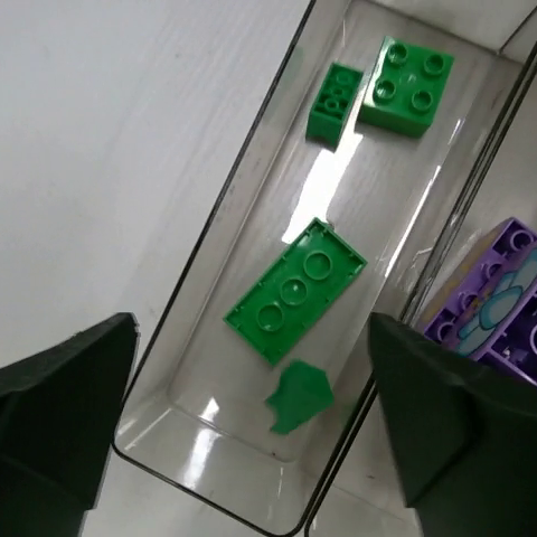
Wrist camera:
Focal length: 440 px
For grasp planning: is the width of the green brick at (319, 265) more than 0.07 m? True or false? false
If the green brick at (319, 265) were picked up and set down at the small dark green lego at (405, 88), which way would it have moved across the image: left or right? right
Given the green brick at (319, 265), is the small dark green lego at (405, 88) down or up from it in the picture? up
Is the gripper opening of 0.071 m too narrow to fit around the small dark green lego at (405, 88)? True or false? false
